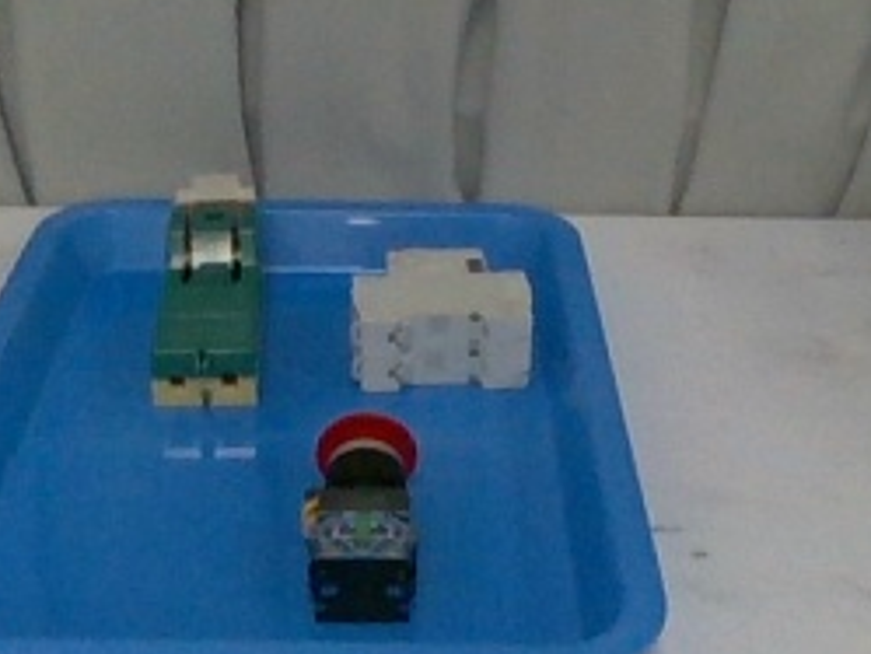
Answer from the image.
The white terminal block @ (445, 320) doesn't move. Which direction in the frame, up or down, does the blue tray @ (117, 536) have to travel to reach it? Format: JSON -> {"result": "up"}
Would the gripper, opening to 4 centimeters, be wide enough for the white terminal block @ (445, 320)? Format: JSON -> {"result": false}
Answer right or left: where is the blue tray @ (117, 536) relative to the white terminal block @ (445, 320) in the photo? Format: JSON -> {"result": "left"}
